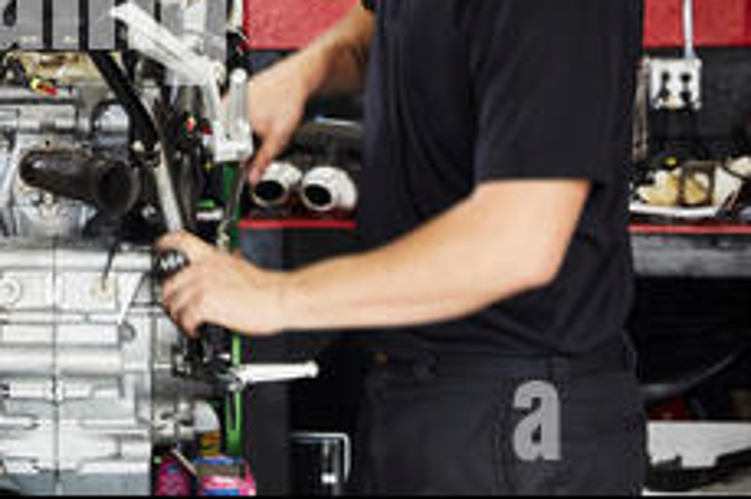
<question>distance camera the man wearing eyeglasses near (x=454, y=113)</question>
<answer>8.9 feet</answer>
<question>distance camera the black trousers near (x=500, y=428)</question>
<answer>9.0 feet</answer>
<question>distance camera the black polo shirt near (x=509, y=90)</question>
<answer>8.3 feet</answer>
